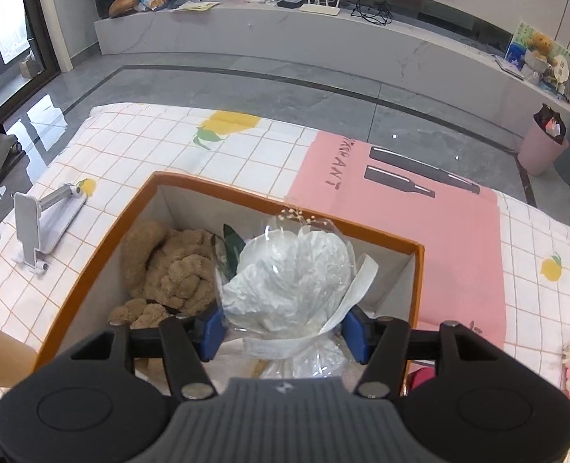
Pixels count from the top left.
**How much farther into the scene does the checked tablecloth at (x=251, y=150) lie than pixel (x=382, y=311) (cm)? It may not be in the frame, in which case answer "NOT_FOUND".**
16.6 centimetres

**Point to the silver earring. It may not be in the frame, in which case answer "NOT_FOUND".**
NOT_FOUND

